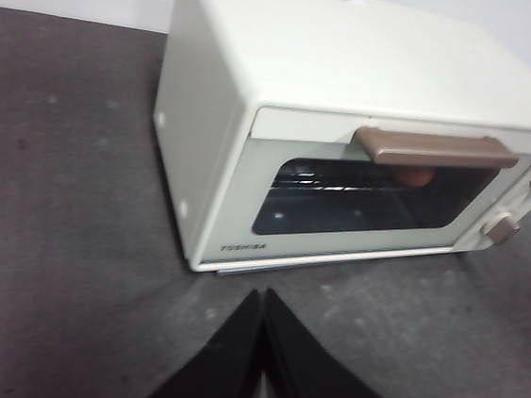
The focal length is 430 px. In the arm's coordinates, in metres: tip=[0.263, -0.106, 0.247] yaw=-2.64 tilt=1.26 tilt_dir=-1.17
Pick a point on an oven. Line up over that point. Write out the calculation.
Oven: pixel (332, 112)
Where the gripper would land: below the picture
Gap right in the picture ~ 0.047 m
Gap up in the picture ~ 0.160 m
Picture right, in the arm's axes = (cos(yaw), sin(yaw)) = (cos(-2.64), sin(-2.64)) = (-0.877, -0.481)
Picture up, in the arm's axes = (-sin(yaw), cos(yaw)) = (0.481, -0.877)
Move = gap right * picture right + gap up * picture up = 0.047 * (-0.877, -0.481) + 0.160 * (0.481, -0.877) = (0.036, -0.163) m
New position = tip + move = (0.263, -0.106) + (0.036, -0.163) = (0.299, -0.269) m
Distance to move = sqrt(0.036**2 + (-0.163)**2) = 0.167 m
Lined up before the move (within 0.02 m)? 0.167 >= 0.02, so no
